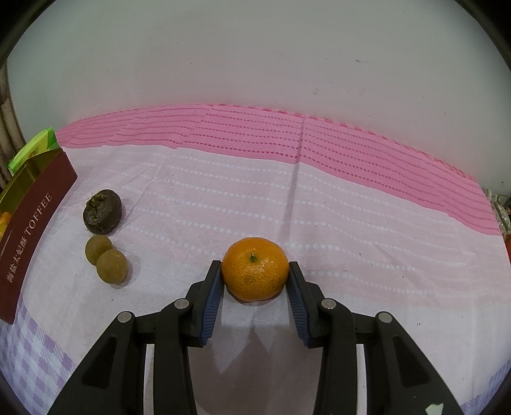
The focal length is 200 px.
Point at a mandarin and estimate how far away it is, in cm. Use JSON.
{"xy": [254, 268], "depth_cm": 10.0}
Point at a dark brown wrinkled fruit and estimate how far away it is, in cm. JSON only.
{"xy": [102, 211], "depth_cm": 12.8}
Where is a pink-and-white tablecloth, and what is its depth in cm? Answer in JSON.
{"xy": [351, 223], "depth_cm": 15.6}
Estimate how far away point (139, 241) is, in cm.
13.7
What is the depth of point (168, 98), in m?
0.306
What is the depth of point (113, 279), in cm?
10.4
